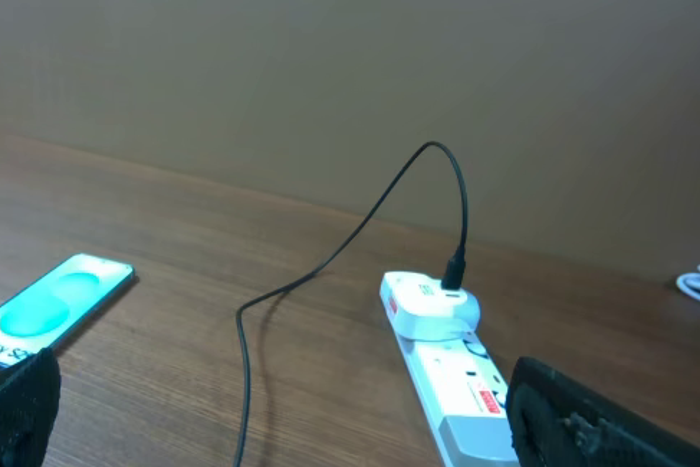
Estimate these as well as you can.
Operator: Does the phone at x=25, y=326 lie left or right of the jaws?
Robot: left
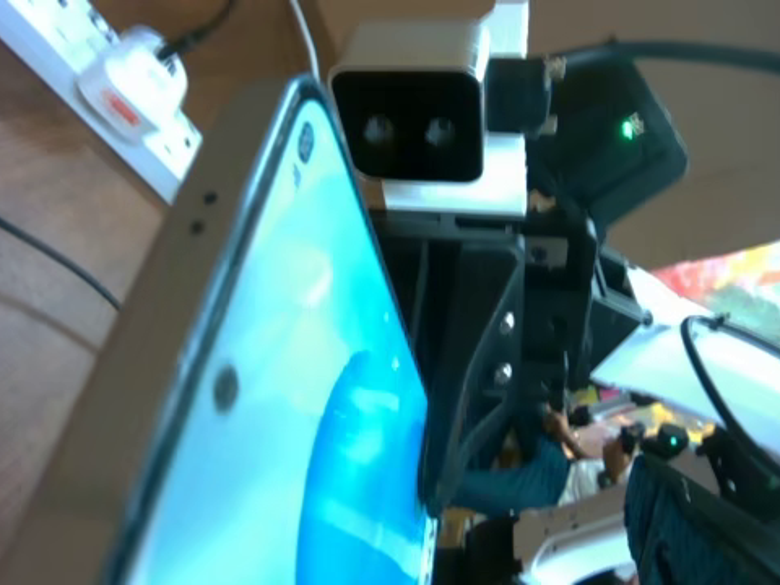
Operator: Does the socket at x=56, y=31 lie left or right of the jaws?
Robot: left
